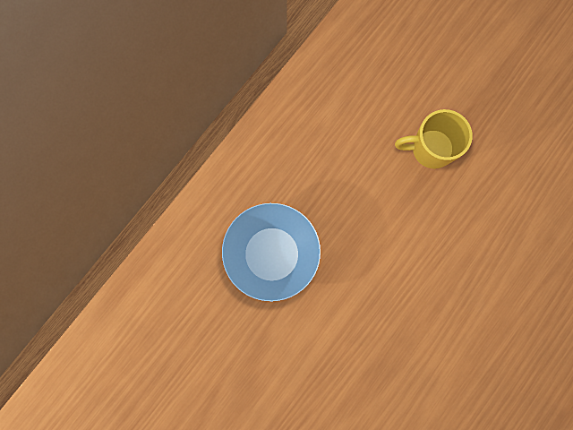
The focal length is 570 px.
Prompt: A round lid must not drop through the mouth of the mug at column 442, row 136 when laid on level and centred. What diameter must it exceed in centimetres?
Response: 6.8 cm

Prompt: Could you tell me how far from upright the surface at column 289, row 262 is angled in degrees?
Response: 90°

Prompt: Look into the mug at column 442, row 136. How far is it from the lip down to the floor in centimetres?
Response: 6.9 cm

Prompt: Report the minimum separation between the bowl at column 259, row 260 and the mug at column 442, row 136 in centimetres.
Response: 17.5 cm

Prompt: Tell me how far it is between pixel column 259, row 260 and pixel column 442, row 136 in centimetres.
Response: 34.9 cm

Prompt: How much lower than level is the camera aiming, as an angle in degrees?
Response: 80°

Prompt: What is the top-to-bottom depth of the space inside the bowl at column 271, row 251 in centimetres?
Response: 3.9 cm

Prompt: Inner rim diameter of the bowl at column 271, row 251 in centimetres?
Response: 14.1 cm

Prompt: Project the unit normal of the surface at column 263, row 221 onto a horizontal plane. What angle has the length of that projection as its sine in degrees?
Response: 50°

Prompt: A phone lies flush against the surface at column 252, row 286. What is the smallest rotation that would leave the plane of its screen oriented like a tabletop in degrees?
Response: 51°

